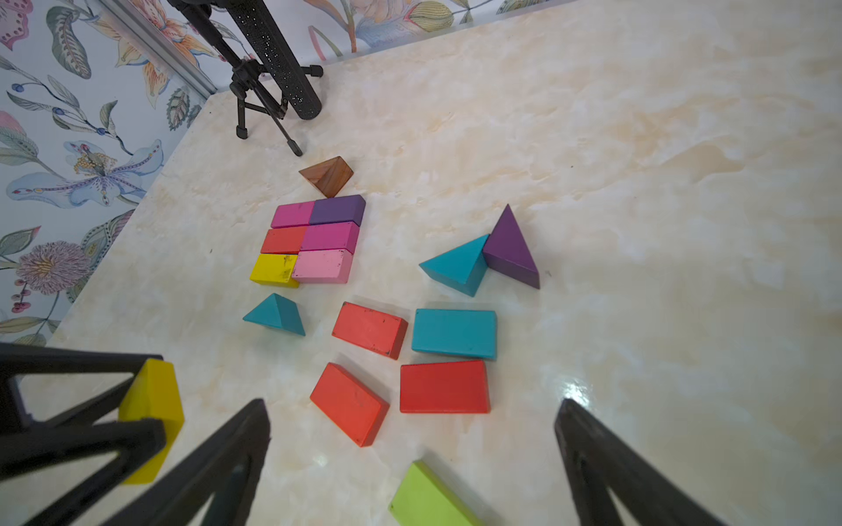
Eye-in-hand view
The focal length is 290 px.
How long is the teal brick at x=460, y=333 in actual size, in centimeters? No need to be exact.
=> Roughly 6 centimetres.
